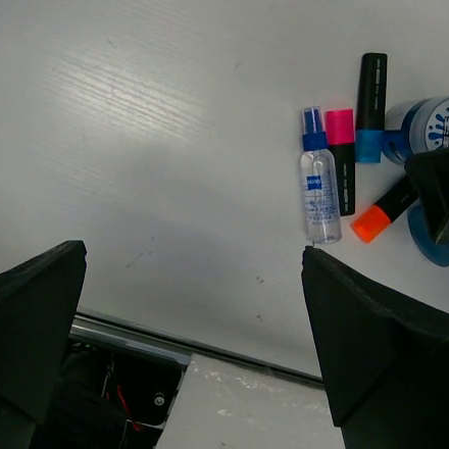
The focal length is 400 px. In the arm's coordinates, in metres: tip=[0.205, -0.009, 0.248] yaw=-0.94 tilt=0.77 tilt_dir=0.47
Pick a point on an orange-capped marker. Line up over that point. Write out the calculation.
Orange-capped marker: pixel (401, 196)
Where the gripper would land: (163, 193)
Error right in the image ≈ 0.239 m
Error up in the image ≈ -0.002 m
Image right, in the arm's axes = (cos(yaw), sin(yaw)) = (cos(-0.94), sin(-0.94)) = (0.590, -0.808)
Image up, in the arm's axes = (-sin(yaw), cos(yaw)) = (0.808, 0.590)
Move = error right × image right + error up × image up = 0.239 × (0.590, -0.808) + (-0.002) × (0.808, 0.590) = (0.139, -0.194) m
Target = tip + move = (0.205, -0.009) + (0.139, -0.194) = (0.344, -0.203) m
Distance to move = √(0.139² + (-0.194)²) = 0.239 m
Lined up before the move (within 0.02 m)? 0.239 ≥ 0.02, so no
